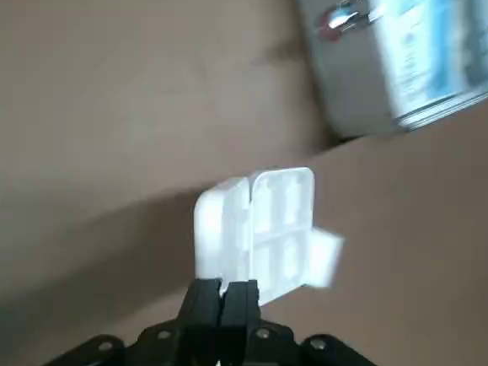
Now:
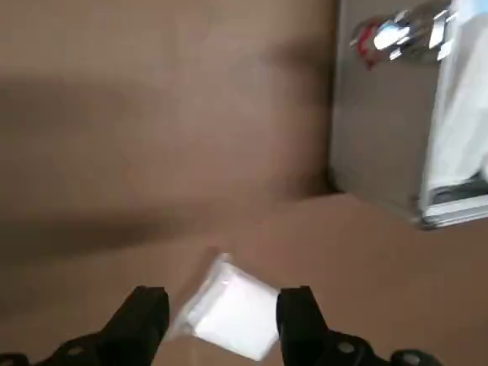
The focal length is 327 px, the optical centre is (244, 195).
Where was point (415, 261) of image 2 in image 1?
[421, 185]
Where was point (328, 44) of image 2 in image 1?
[299, 39]
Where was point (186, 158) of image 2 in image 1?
[227, 144]
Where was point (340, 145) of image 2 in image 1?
[330, 104]
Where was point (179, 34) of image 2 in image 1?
[201, 61]
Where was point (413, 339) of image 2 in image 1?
[444, 254]
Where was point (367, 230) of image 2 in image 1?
[373, 168]
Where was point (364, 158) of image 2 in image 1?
[350, 104]
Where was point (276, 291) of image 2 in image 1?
[319, 232]
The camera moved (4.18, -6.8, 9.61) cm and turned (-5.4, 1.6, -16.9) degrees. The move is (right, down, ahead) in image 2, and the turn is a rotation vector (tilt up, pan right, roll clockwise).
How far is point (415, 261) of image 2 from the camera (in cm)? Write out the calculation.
Same point in image 1: (421, 185)
Lens distortion: small
Without the rotation = (421, 185) rotated by (5.4, -1.6, 16.9) degrees = (409, 205)
Shift in y = 205 - 261 = -56 px
Pixels from centre = 205 - 195 = 10 px
Depth = (focal length * move down - pixels from centre * move ahead) / shift = (327 * (-6.8) - 10 * 9.61) / (-56) = (-2223.6 - 96.1) / (-56) = -2319.7 / (-56) = 41.4 cm
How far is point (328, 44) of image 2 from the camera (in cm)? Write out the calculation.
Same point in image 1: (299, 39)
Lens distortion: small
Without the rotation = (299, 39) rotated by (5.4, -1.6, 16.9) degrees = (342, 24)
Shift in y = 24 - 44 = -20 px
Pixels from centre = 24 - 195 = -171 px
Depth = (focal length * move down - pixels from centre * move ahead) / shift = (327 * (-6.8) - (-171) * 9.61) / (-20) = (-2223.6 - (-1643.31)) / (-20) = -580.29 / (-20) = 29.0 cm
